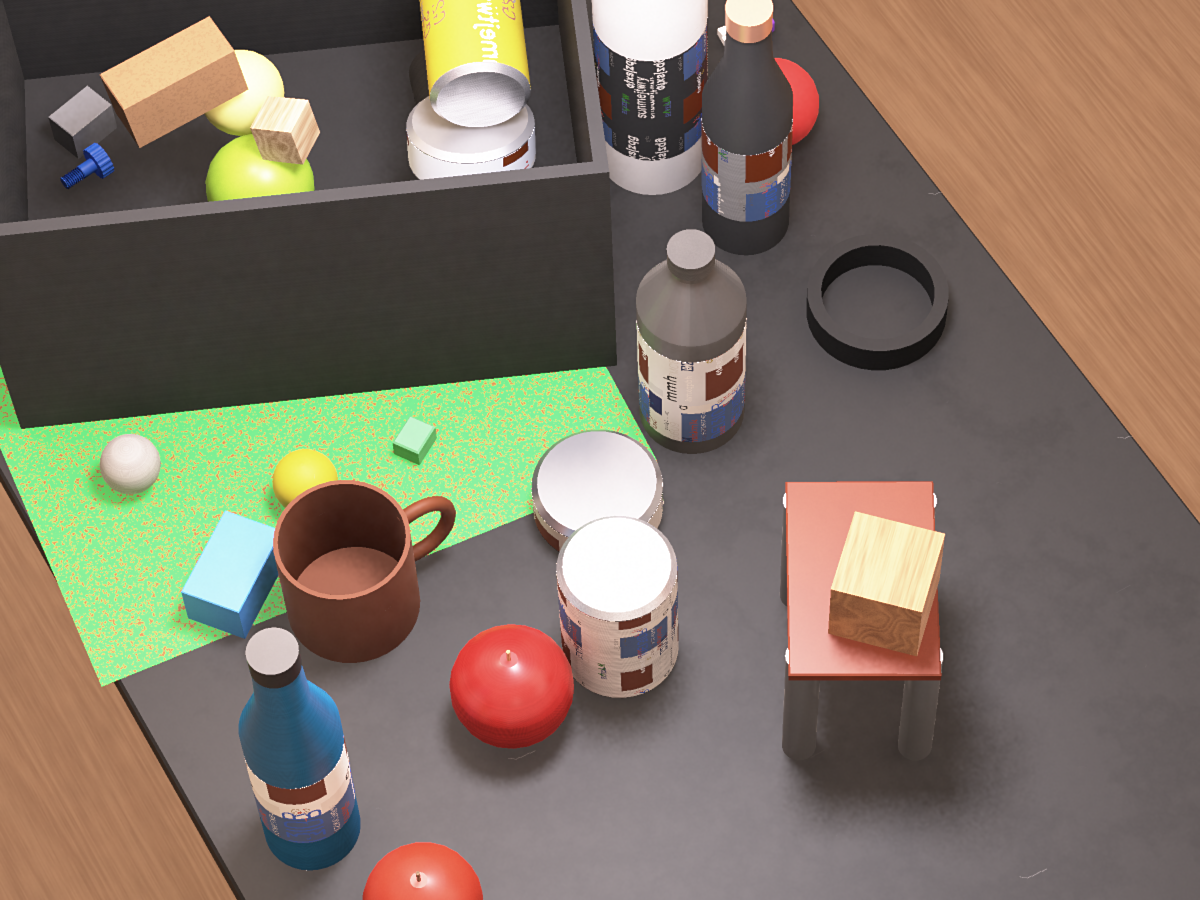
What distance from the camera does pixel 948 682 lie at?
2.160 m

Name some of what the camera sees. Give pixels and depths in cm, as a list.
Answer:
- ball (301, 474): 220.3 cm

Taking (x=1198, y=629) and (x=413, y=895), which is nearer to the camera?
(x=413, y=895)

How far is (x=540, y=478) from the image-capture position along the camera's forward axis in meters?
2.205

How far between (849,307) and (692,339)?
0.205m

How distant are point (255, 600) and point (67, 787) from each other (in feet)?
3.462

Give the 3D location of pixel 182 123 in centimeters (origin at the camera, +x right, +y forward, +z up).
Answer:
(-27.2, 222.2, 21.2)

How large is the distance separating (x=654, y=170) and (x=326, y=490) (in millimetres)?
354

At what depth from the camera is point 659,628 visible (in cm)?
209.8

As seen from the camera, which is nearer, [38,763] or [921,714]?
[921,714]

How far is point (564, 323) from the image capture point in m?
2.240

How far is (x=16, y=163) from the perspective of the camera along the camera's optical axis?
233.0 centimetres

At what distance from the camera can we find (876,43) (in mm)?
3607

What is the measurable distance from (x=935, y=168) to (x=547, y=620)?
1440mm

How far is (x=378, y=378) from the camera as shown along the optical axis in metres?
2.271

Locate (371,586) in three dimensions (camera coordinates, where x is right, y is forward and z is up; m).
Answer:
(-0.147, 2.202, -0.088)

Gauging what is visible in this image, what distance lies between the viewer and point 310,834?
6.758ft
